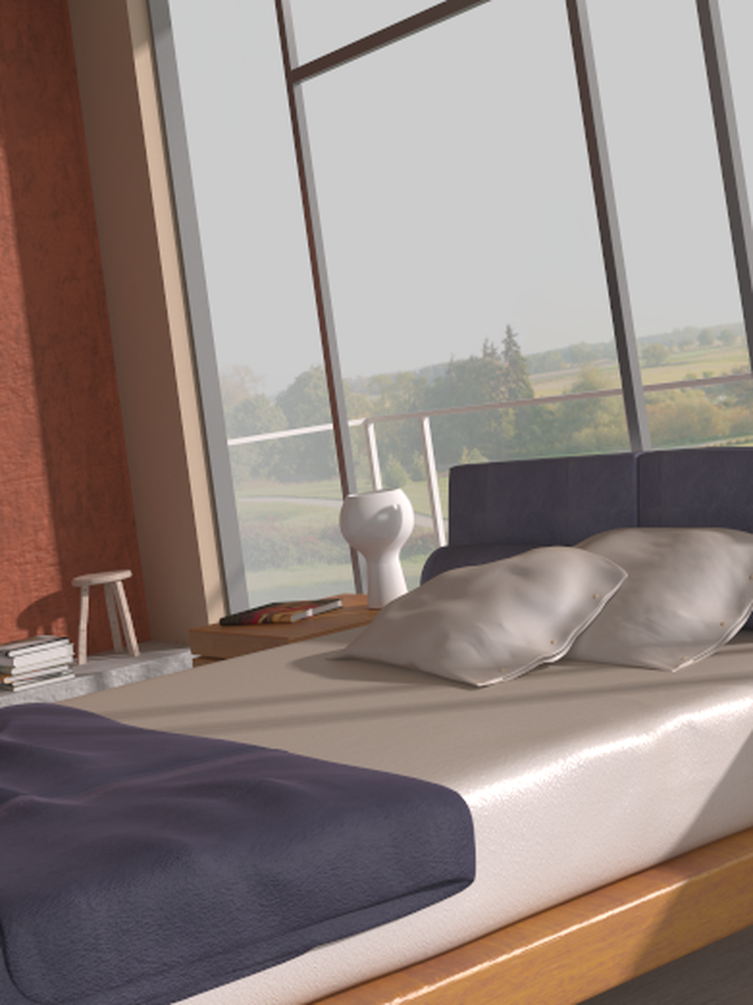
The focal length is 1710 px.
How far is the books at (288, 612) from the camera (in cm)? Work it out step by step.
Endpoints: (221, 618), (341, 607)
True size ~ 36.5 cm
Apparent size = sqrt((341 - 221)**2 + (618 - 607)**2) = 121 px
Distance = focal length * true size / apparent size = 1710 * 36.5 / 121 = 515.8 cm
